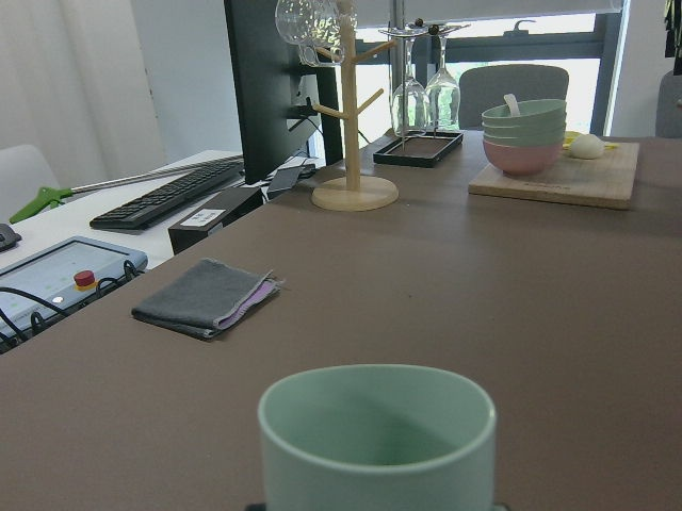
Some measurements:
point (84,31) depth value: 79 inches
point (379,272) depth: 24 inches
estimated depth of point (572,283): 22 inches
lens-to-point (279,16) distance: 27 inches
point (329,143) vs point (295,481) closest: point (295,481)
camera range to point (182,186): 47 inches
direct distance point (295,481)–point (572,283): 20 inches
